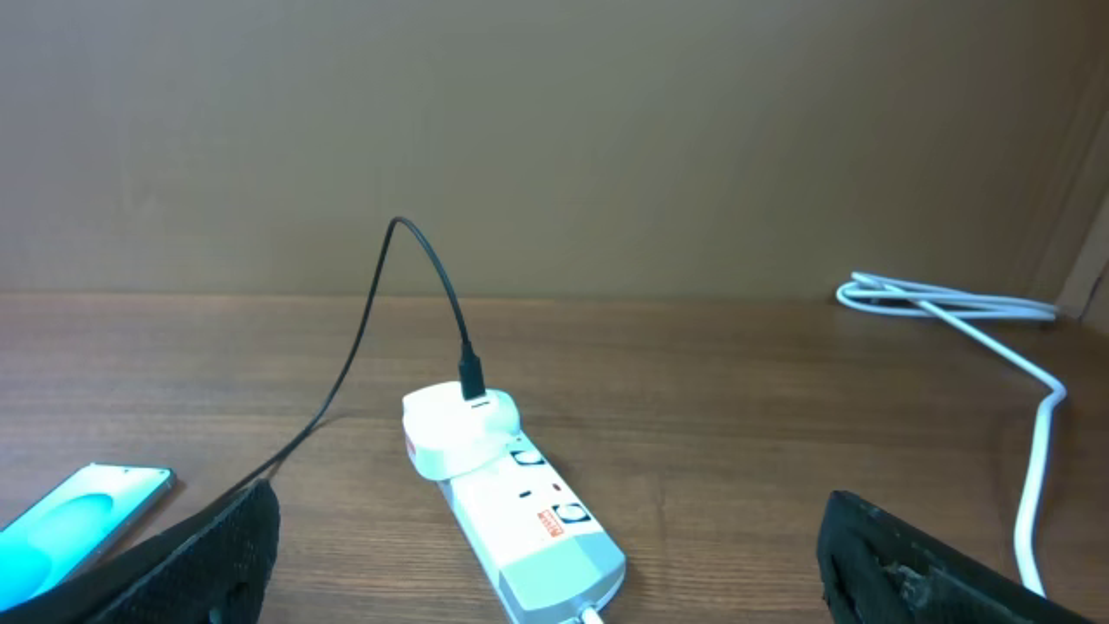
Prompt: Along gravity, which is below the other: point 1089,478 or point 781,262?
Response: Point 1089,478.

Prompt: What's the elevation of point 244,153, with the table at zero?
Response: About 16.0 centimetres.

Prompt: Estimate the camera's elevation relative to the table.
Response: About 26.2 centimetres.

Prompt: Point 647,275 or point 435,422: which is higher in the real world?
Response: Point 435,422.

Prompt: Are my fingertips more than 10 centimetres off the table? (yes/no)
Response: Yes.

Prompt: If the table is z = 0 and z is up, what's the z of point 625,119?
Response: About 19.4 centimetres.

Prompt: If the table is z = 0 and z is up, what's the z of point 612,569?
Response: About 2.2 centimetres.

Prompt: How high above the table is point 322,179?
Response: About 13.3 centimetres.

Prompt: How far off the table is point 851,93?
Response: About 21.9 centimetres.

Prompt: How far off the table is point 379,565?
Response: About 0.0 centimetres.

